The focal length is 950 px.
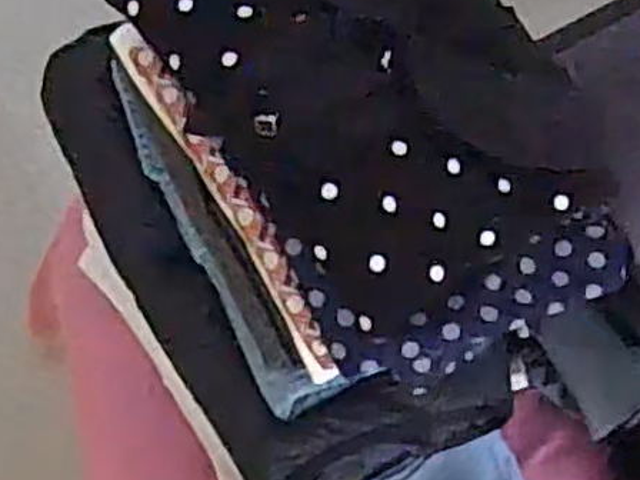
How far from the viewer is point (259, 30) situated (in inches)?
20.54

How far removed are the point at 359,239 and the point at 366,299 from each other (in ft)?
0.105

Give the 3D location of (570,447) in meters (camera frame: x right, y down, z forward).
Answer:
(0.192, 0.159, 0.712)

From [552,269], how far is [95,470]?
0.443 meters

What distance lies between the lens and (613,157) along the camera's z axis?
0.664 metres

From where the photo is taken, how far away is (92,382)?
812 mm

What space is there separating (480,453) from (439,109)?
0.953ft

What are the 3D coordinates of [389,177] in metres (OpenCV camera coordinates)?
(0.037, -0.032, 0.504)

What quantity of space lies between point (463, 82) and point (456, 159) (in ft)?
0.146

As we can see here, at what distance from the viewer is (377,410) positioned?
0.583 meters

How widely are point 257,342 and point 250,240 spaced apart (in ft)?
0.240

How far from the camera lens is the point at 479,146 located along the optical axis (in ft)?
1.704

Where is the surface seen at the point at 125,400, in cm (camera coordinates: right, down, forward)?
(-15.8, 13.2, 77.8)

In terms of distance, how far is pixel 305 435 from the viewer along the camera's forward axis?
1.942 feet

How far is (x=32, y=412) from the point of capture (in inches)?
54.90

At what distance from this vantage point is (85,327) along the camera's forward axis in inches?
32.06

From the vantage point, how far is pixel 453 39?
536 millimetres

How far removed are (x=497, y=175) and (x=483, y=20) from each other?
0.328 feet
